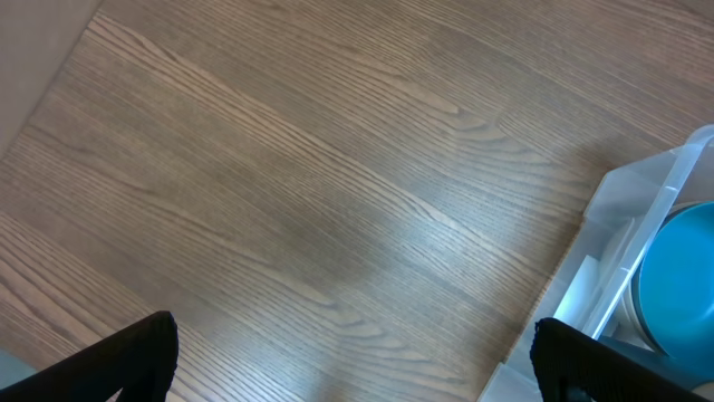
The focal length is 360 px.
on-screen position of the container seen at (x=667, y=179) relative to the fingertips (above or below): above
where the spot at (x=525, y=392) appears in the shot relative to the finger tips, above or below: below
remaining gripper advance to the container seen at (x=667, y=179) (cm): 22.1
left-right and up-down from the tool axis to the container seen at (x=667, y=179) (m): 0.271 right, 0.048 down
